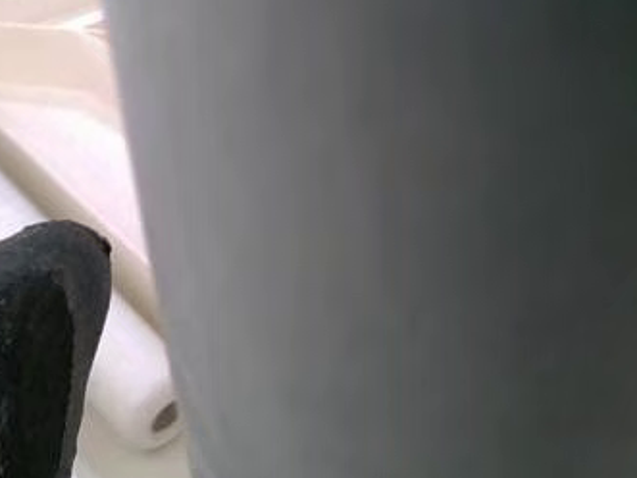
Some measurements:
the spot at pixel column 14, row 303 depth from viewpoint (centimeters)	7.3
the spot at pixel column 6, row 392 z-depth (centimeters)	6.8
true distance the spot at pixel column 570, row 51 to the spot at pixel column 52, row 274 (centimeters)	5.4
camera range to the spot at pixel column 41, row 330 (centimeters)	7.5
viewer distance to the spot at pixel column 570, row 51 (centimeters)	6.5
